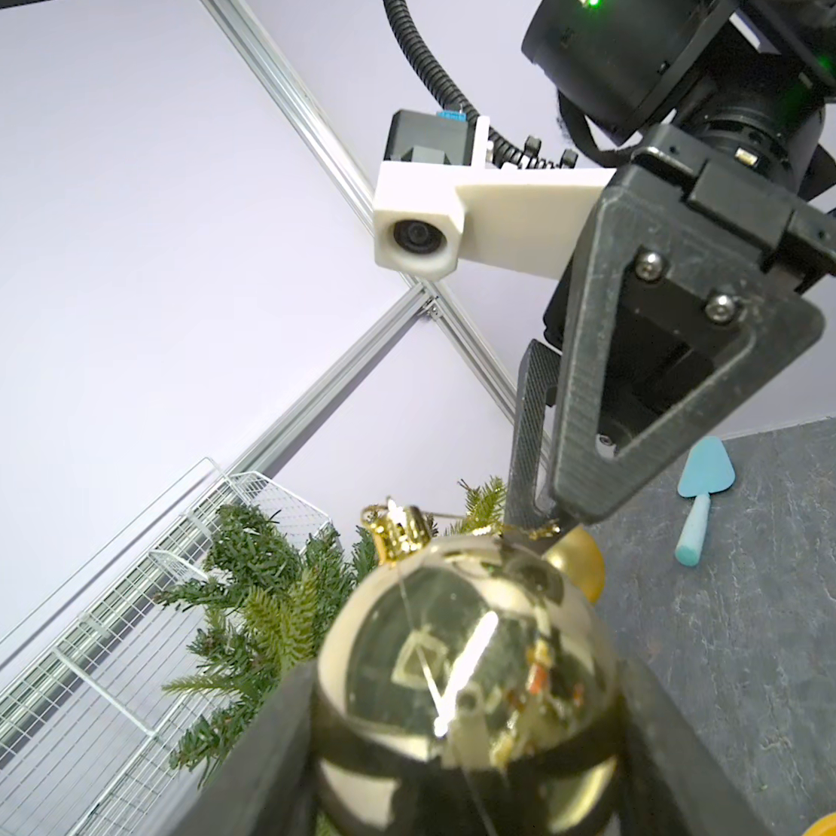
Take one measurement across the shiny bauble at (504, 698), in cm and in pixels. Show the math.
True size ~ 4.5 cm
Edges: (315, 698), (618, 698)
Apparent size = 618 - 315 = 303 px
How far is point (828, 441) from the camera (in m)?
0.586
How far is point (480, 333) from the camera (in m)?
0.920
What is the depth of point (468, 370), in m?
0.935
